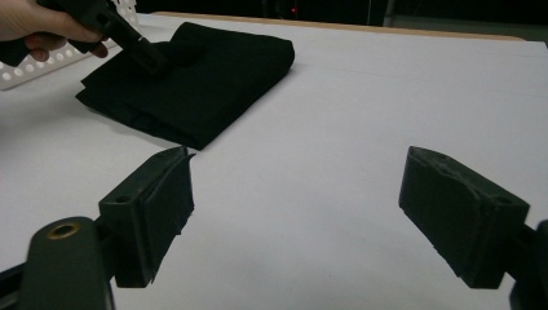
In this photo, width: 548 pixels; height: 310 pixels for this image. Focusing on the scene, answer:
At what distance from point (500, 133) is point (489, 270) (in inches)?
7.83

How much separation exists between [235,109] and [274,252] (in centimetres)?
14.4

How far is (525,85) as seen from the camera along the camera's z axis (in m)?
0.270

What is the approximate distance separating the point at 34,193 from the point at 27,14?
150mm

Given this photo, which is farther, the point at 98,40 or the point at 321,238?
the point at 98,40

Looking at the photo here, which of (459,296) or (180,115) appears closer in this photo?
(459,296)

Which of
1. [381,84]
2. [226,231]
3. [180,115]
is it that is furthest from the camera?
[381,84]

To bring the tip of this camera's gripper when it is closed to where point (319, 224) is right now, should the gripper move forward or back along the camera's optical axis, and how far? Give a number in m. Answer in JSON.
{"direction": "forward", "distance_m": 0.054}

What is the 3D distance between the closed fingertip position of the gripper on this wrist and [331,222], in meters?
0.069

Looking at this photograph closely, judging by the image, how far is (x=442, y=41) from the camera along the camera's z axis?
1.217 feet

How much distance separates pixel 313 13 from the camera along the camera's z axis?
5.800ft

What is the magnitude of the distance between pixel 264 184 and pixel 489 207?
14.2 cm

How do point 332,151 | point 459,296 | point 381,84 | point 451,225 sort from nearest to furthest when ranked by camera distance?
point 451,225, point 459,296, point 332,151, point 381,84

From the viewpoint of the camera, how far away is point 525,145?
0.207 meters

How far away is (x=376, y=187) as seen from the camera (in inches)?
7.30

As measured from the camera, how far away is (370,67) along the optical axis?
32.7 cm

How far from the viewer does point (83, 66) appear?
393mm

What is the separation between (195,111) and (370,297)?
0.191 m

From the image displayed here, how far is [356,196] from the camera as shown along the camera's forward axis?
180 mm

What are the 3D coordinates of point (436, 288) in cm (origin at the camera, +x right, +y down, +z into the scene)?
(7.8, 6.4, 13.3)

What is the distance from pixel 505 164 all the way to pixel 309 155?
0.135m

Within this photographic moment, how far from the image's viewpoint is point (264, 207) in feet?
0.589

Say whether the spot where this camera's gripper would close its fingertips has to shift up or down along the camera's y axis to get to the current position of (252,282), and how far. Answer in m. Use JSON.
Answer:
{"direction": "down", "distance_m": 0.058}

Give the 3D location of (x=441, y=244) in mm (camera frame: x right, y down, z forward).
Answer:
(50, 27, 83)

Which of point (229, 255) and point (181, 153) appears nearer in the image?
point (181, 153)

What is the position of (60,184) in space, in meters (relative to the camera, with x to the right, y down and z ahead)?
(-0.160, 0.022, 0.210)

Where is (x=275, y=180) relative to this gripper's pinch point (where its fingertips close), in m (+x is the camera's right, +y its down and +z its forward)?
(-0.007, 0.011, 0.086)
